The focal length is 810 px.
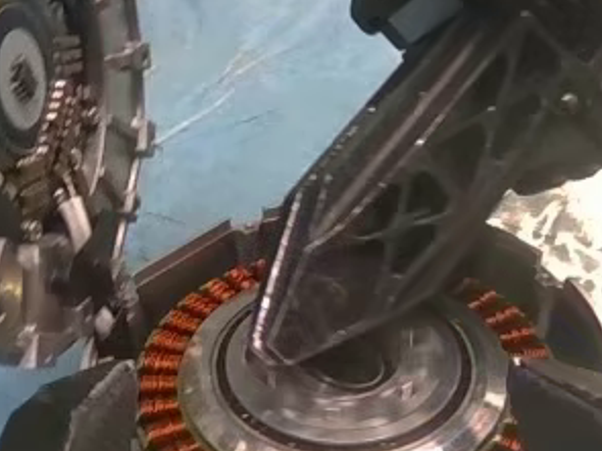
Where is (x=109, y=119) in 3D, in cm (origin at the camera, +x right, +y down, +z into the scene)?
(-3.9, -2.1, 16.3)

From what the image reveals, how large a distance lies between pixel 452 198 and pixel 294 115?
164 millimetres

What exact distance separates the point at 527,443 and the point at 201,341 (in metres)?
0.066

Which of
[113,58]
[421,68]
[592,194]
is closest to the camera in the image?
[421,68]

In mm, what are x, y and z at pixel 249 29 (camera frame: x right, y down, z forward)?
(-24, -87, 369)

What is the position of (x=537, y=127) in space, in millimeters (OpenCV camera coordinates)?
(41, -17, 145)

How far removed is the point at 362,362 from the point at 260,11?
27.4 centimetres

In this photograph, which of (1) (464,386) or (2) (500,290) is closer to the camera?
(1) (464,386)

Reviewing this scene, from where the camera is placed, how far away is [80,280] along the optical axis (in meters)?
0.144

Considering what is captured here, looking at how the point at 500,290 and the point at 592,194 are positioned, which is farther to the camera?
the point at 592,194

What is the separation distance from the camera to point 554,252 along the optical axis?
23.1 cm

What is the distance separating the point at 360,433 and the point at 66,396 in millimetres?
64

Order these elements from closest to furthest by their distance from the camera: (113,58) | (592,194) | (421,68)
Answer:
(421,68), (113,58), (592,194)

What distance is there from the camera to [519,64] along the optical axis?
0.464 feet

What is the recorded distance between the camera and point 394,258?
0.143 m

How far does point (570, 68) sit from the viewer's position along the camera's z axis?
14.2cm

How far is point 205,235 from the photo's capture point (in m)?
0.176

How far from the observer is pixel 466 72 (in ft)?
0.452

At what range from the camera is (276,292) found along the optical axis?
14.3cm

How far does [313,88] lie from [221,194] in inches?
3.21

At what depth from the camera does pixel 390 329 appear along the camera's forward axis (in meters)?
0.152

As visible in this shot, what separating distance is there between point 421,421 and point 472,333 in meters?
0.023

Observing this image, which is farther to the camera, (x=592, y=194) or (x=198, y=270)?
(x=592, y=194)
